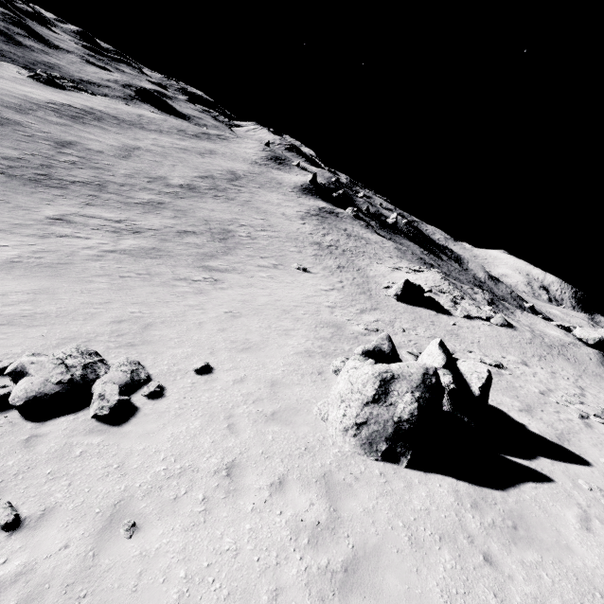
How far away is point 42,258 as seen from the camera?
16.7m

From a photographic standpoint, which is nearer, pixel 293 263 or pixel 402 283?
pixel 402 283

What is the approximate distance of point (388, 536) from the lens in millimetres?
5907

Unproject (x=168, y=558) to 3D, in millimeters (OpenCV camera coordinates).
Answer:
(-2111, 4063, 4810)

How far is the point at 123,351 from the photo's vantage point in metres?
10.4

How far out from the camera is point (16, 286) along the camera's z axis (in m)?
13.1

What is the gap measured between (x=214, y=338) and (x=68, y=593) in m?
9.14

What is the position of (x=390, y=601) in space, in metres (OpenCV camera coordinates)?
(1.41, 4.77, 4.83)

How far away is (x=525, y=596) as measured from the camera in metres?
5.31

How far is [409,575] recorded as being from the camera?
17.3 ft

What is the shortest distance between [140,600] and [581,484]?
1139 cm

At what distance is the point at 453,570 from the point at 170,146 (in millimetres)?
83875

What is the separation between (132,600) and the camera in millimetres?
4220

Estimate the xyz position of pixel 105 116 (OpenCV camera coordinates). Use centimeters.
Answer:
(-4523, -4263, 6974)

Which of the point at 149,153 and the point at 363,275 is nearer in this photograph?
the point at 363,275

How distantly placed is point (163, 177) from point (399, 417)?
49113 millimetres

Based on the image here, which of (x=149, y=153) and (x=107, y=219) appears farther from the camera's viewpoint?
(x=149, y=153)

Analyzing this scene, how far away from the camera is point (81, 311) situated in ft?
40.6

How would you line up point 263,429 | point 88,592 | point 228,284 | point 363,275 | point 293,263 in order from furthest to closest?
point 363,275 → point 293,263 → point 228,284 → point 263,429 → point 88,592

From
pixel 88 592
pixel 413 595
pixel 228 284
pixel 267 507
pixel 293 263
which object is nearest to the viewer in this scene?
pixel 88 592

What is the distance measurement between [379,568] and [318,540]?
111 cm

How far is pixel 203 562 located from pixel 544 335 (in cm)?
3642

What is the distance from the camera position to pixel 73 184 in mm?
29982
